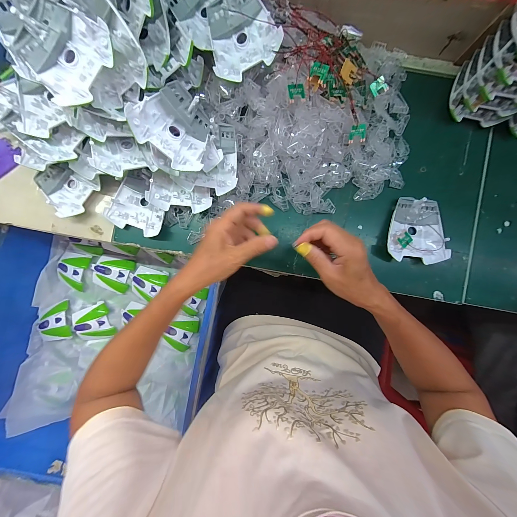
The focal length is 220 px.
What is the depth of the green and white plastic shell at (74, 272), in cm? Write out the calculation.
Edge pixels: (79, 256), (79, 291)
Real size ≈ 8.9 cm
Apparent size = 291 - 256 = 35 px
Depth = focal length · real size / apparent size = 220 · 8.9 / 35 = 55.9 cm
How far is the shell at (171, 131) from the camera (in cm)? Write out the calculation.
Edge pixels: (155, 92), (199, 171)
Real size ≈ 12.5 cm
Apparent size = √((199 - 155)² + (171 - 92)²) = 90 px
Depth = focal length · real size / apparent size = 220 · 12.5 / 90 = 30.6 cm
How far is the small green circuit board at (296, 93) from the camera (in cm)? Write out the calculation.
Edge pixels: (294, 83), (294, 101)
Real size ≈ 2.6 cm
Apparent size = 101 - 83 = 18 px
Depth = focal length · real size / apparent size = 220 · 2.6 / 18 = 31.8 cm
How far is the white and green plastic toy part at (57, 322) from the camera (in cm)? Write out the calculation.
Edge pixels: (60, 301), (60, 339)
Real size ≈ 9.7 cm
Apparent size = 339 - 301 = 38 px
Depth = focal length · real size / apparent size = 220 · 9.7 / 38 = 56.2 cm
